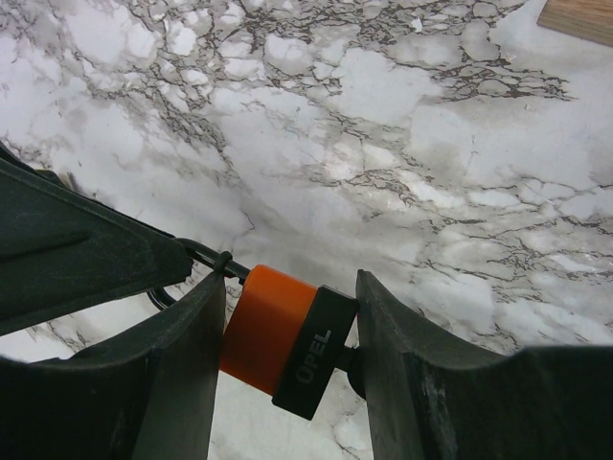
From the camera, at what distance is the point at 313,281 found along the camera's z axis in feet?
0.780

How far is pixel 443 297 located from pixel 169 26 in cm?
27.9

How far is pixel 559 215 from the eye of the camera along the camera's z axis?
188 millimetres

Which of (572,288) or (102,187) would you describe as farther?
(102,187)

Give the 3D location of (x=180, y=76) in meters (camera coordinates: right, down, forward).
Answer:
(-0.097, -0.118, 0.282)

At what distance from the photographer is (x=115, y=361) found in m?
0.064

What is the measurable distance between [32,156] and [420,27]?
353mm

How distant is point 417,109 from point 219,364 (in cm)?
17.2

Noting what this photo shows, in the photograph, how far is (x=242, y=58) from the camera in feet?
0.858

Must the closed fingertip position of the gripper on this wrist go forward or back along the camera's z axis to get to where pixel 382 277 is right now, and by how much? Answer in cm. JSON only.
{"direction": "forward", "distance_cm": 7.2}

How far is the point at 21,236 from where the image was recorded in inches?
4.72

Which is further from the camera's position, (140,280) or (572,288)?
(572,288)

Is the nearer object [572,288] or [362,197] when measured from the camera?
[572,288]

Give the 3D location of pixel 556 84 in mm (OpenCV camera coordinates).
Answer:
(126, -75, 189)

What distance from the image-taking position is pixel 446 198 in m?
0.209

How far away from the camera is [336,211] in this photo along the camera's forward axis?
23.3cm

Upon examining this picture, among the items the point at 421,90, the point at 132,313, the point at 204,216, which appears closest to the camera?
the point at 421,90

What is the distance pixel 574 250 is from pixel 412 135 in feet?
0.335

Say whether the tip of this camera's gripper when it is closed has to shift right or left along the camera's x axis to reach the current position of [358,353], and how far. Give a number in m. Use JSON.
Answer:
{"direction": "right", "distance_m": 0.024}

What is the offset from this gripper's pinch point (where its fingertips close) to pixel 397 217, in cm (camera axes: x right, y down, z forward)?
(5.7, -2.8, 7.0)

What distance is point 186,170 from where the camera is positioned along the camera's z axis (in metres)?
0.278

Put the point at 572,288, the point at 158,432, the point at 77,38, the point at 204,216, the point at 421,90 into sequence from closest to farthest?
1. the point at 158,432
2. the point at 572,288
3. the point at 421,90
4. the point at 204,216
5. the point at 77,38

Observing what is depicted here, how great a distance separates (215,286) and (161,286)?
0.025 meters

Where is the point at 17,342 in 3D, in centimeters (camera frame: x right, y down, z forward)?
(-27.5, 10.4, 35.0)

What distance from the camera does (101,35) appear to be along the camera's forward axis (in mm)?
317

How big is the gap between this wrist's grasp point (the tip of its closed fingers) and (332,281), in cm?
8.7

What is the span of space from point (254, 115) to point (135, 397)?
0.726 ft
